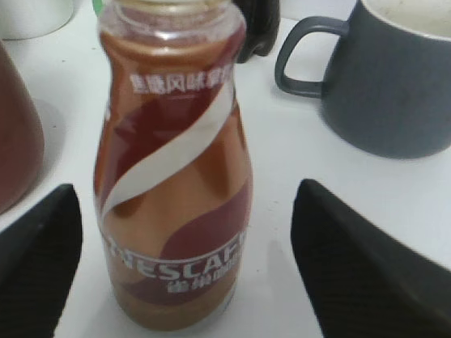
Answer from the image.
Input: Distance from the end of the fingers to the cup at x=383, y=90, please.
a. 423 mm b. 148 mm c. 250 mm
Output: b. 148 mm
Input: fingertips to the bottle at x=172, y=169, full move in tool frame pls
a. left: 5 mm, up: 21 mm, back: 8 mm b. left: 5 mm, down: 21 mm, back: 8 mm
Output: a. left: 5 mm, up: 21 mm, back: 8 mm
